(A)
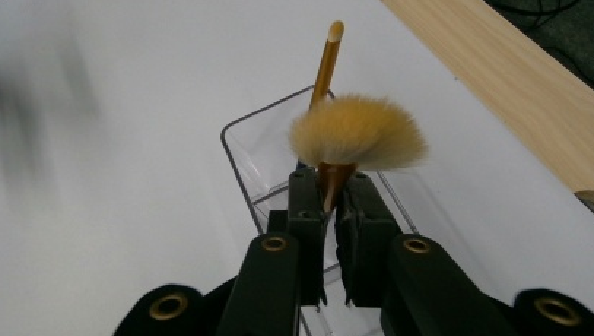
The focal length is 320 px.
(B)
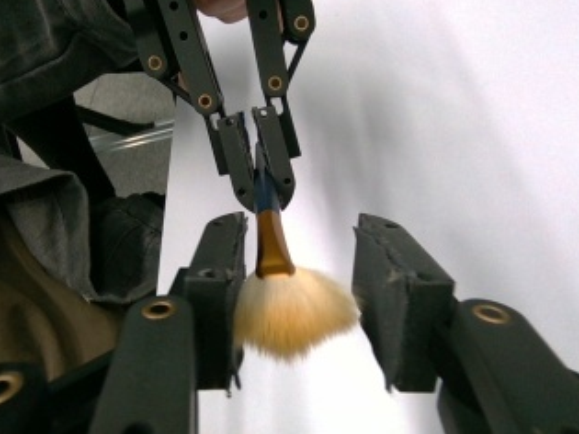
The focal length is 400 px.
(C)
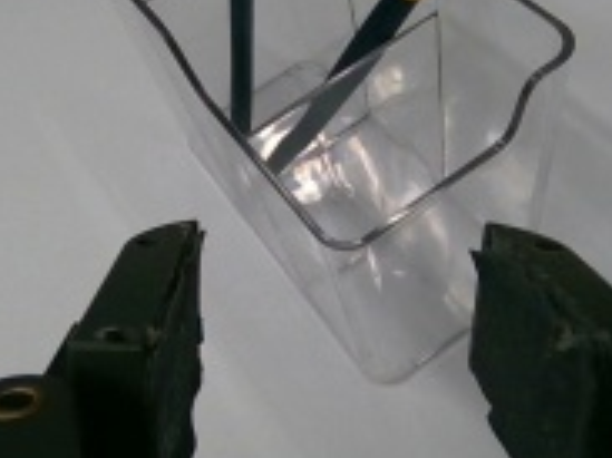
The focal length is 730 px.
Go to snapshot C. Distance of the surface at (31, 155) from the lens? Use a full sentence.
Seen from the camera, the surface at (31, 155) lies at a depth of 29.4cm.
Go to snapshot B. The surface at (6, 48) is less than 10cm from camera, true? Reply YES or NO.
NO
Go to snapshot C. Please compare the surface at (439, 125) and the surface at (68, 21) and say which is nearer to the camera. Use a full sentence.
Between the surface at (439, 125) and the surface at (68, 21), the one that comes first in depth is the surface at (439, 125).
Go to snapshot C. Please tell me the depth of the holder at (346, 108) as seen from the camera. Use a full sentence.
The scene depth at the holder at (346, 108) is 18.2cm.
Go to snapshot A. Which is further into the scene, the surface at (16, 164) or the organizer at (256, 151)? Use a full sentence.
Seen from the camera, of the surface at (16, 164) and the organizer at (256, 151) the further one is the surface at (16, 164).
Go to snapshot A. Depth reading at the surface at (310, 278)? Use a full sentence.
Measured from the camera, the surface at (310, 278) is 7.8cm away.
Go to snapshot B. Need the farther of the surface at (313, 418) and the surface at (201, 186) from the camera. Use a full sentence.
As for the surface at (313, 418) and the surface at (201, 186), the farther away is the surface at (201, 186).
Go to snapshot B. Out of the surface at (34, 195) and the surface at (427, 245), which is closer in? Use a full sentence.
Of the surface at (34, 195) and the surface at (427, 245), the shallower in depth is the surface at (427, 245).
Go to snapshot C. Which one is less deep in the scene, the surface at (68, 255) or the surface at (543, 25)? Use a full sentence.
Measured from the camera, the closer of the surface at (68, 255) and the surface at (543, 25) is the surface at (543, 25).
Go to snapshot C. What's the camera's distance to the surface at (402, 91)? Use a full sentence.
From where the picture was taken, the surface at (402, 91) is about 19.3cm away.
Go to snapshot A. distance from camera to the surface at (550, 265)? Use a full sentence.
The surface at (550, 265) appears at a camera distance of 21.9cm.
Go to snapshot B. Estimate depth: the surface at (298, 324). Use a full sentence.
Seen from the camera, the surface at (298, 324) lies at a depth of 7.4cm.
